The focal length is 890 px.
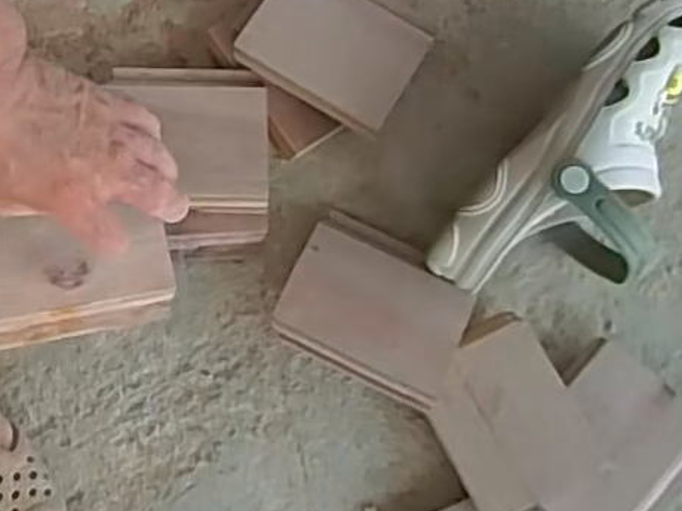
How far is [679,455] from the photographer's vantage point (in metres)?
0.609

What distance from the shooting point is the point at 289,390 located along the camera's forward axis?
0.594 m

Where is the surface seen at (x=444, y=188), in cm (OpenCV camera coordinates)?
(7.1, -4.7, 63.8)

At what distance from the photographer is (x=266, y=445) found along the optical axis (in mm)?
584

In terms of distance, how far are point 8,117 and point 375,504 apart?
332 mm

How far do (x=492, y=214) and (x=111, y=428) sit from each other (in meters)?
0.277

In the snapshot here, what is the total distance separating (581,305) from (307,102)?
0.765 feet

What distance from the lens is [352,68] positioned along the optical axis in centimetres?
62.1

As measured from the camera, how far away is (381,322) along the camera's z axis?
58.1cm

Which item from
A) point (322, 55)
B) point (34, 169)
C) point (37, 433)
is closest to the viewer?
point (34, 169)

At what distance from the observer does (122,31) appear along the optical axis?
63.5 centimetres

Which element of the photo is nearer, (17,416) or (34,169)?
(34,169)

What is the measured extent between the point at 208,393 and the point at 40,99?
229mm

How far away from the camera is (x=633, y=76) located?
57.0 cm

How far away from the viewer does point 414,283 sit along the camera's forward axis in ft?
1.964

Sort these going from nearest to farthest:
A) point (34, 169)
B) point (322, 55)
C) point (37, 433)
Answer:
point (34, 169)
point (37, 433)
point (322, 55)

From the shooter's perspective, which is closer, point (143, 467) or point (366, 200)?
point (143, 467)

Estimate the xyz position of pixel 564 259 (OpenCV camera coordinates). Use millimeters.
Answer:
(152, 2, 644)

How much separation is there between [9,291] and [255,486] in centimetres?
20.0

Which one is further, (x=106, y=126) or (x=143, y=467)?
(x=143, y=467)

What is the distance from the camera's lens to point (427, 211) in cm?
63.3

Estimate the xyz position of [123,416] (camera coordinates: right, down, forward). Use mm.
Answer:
(-141, 105, 574)

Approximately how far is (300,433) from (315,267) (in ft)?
0.355
